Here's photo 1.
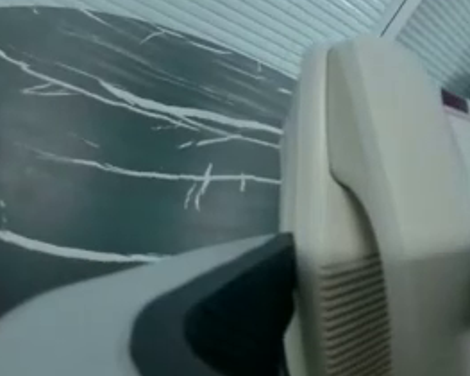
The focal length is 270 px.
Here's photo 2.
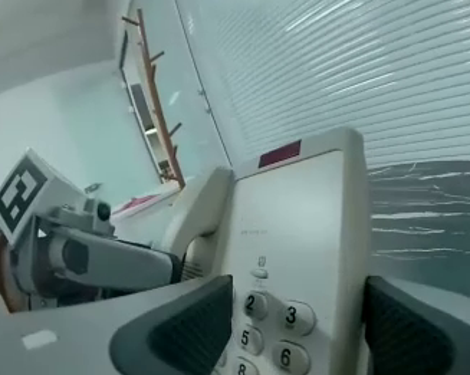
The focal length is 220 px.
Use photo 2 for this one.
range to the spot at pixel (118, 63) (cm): 289
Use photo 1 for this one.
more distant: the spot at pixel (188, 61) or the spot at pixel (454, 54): spot at pixel (454, 54)
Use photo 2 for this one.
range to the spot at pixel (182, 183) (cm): 118
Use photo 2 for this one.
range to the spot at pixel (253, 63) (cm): 76
